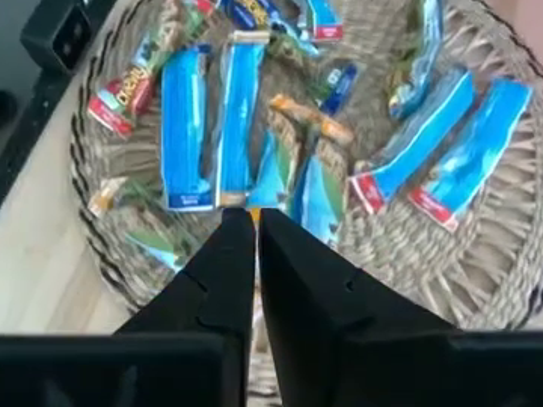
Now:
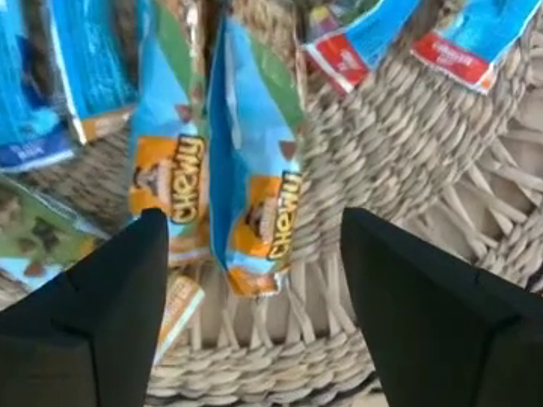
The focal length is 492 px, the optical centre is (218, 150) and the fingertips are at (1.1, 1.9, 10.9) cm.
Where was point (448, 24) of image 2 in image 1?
[429, 185]
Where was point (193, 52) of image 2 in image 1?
[291, 169]
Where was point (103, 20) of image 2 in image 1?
[246, 144]
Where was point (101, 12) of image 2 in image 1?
[247, 140]
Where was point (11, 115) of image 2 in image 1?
[189, 178]
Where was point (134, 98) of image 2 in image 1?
[252, 187]
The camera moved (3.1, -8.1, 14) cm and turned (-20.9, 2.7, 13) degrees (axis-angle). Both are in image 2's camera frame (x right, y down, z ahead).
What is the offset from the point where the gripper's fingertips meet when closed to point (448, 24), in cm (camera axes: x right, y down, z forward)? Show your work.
In image 1: (429, 185)
Lens distortion: small
Without the rotation = (429, 185) rotated by (20.9, -2.7, -13) degrees = (395, -45)
Disparity in y = -45 - 24 = -69 px
Pixels from centre = -45 - 150 = -195 px
Depth = (focal length * move down - pixels from centre * move ahead) / disparity = (492 * (-8.1) - (-195) * 14) / (-69) = (-3985.2 - (-2730)) / (-69) = -1255.2 / (-69) = 18.2 cm
Right of the camera = (x - centre x) * depth / focal length = (448 - 218) * 18.2 / 492 = 8.5 cm
Down from the camera = (y - centre y) * depth / focal length = (24 - 150) * 18.2 / 492 = -4.7 cm
Offset = (right, down, depth) - fingertips = (8.5, -4.7, 18.2) - (1.1, 1.9, 10.9) = (7.4, -6.6, 7.3) cm
Would the fingertips close on that exact spot? no
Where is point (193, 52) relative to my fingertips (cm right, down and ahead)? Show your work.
In image 1: (291, 169)
Lens distortion: small
Without the rotation = (291, 169) rotated by (20.9, -2.7, -13) degrees = (252, -30)
Disparity in y = -30 - 52 = -82 px
Pixels from centre = -30 - 150 = -180 px
Depth = (focal length * move down - pixels from centre * move ahead) / disparity = (492 * (-8.1) - (-180) * 14) / (-82) = (-3985.2 - (-2520)) / (-82) = -1465.2 / (-82) = 17.9 cm
Right of the camera = (x - centre x) * depth / focal length = (193 - 218) * 17.9 / 492 = -0.9 cm
Down from the camera = (y - centre y) * depth / focal length = (52 - 150) * 17.9 / 492 = -3.6 cm
Offset = (right, down, depth) - fingertips = (-0.9, -3.6, 17.9) - (1.1, 1.9, 10.9) = (-2.0, -5.5, 7.0) cm
Would the fingertips close on that exact spot? no
